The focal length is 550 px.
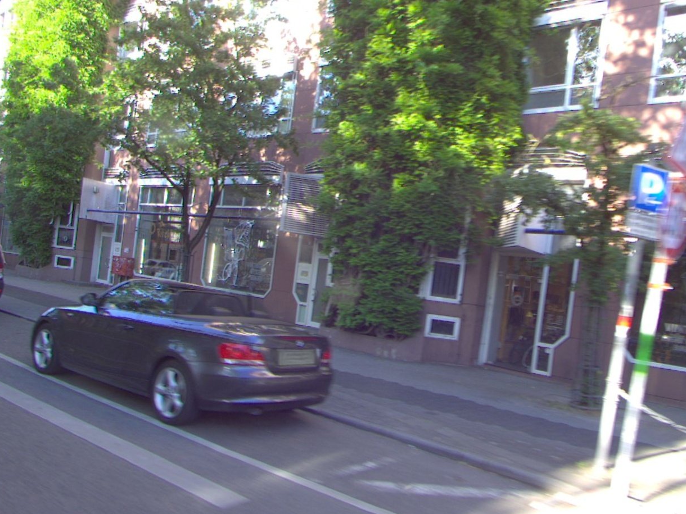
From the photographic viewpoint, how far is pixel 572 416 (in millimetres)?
8393

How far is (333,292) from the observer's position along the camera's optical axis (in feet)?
45.8

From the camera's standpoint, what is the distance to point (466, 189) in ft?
39.8

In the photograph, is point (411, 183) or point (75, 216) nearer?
point (411, 183)

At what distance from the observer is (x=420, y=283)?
12.5m

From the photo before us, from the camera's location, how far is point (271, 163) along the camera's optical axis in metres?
18.9

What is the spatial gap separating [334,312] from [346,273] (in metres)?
1.10

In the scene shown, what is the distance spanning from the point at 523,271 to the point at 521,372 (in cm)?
283

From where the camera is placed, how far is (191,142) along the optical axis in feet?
52.5

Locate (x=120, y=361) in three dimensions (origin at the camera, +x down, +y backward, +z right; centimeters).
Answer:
(108, -619, -235)

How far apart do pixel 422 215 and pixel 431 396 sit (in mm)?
4707

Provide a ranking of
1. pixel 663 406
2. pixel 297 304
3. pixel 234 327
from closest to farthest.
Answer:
1. pixel 234 327
2. pixel 663 406
3. pixel 297 304

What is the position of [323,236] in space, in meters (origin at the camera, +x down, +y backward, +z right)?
(-0.57, -16.22, -0.53)

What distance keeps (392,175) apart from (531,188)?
4.61 m

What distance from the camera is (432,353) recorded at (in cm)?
1246

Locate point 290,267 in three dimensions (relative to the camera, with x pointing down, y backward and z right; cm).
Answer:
(32, -1791, -160)

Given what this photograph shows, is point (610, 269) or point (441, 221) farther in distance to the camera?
point (441, 221)

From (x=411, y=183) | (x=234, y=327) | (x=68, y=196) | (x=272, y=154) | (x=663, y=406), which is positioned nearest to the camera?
(x=234, y=327)

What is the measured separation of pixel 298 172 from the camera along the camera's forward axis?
18.1 metres

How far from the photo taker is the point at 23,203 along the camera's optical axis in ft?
86.2

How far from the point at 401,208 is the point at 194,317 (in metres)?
7.08

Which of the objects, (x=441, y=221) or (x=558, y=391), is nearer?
(x=558, y=391)

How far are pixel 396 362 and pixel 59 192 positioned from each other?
19.4 meters
